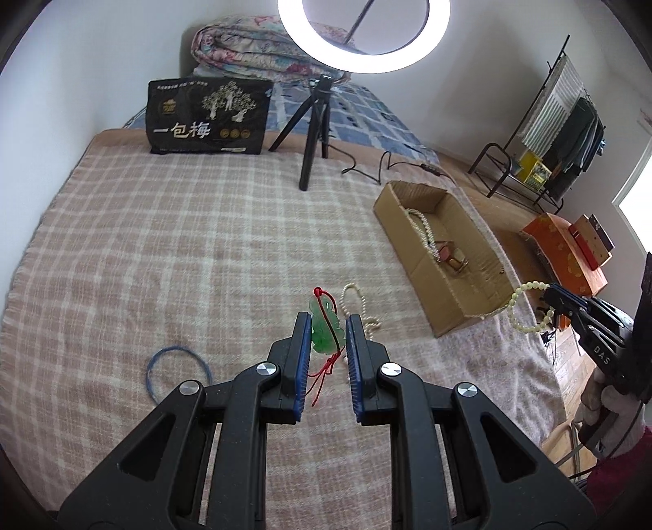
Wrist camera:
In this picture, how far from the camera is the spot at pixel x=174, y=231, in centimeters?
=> 28.7
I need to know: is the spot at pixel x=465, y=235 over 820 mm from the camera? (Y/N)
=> N
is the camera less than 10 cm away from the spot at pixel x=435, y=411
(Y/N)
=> Y
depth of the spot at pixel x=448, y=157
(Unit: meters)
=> 1.863
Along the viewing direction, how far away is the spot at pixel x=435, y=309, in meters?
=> 0.306
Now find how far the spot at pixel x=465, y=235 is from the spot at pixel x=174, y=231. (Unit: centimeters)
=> 48.7
